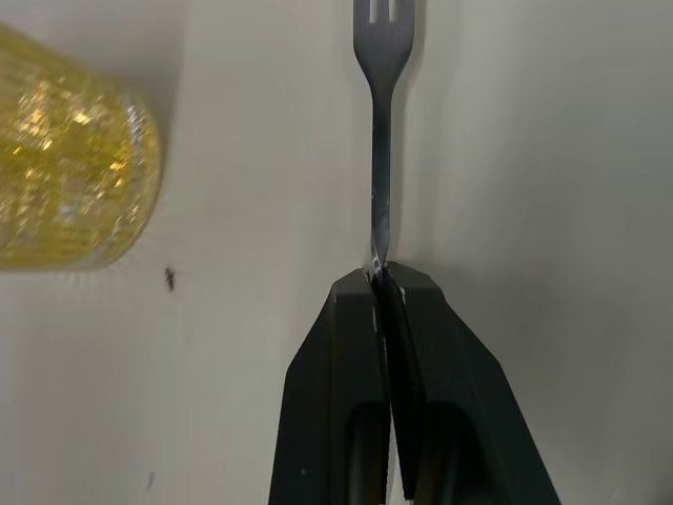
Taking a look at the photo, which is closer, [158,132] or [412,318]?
[412,318]

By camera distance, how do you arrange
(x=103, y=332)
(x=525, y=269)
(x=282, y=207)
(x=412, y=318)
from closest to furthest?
(x=412, y=318) → (x=525, y=269) → (x=282, y=207) → (x=103, y=332)

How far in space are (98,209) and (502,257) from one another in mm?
114

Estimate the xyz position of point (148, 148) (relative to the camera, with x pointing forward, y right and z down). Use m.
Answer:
(0.133, -0.061, -0.033)

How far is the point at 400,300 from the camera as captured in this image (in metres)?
0.080

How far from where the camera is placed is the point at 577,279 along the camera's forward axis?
91mm

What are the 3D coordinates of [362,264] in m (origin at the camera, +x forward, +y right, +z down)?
(0.106, 0.007, 0.004)

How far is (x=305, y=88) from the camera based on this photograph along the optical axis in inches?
4.50

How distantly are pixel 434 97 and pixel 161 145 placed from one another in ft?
0.297

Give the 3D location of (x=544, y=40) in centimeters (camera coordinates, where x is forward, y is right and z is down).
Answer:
(9.6, 4.9, -4.9)

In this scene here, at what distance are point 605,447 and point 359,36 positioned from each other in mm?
112

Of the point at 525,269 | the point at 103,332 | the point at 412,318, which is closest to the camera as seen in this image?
the point at 412,318

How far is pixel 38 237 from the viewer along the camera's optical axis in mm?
115

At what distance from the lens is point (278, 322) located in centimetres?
11.5

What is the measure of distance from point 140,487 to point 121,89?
0.128 m

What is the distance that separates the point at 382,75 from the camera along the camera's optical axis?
4.14 inches

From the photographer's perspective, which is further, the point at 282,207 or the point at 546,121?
the point at 282,207

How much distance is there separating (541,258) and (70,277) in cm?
15.6

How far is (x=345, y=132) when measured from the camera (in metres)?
0.109

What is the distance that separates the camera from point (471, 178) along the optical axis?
0.325 ft

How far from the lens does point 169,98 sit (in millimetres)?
137

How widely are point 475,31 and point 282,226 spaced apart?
0.230 ft

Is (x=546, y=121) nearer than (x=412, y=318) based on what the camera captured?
No
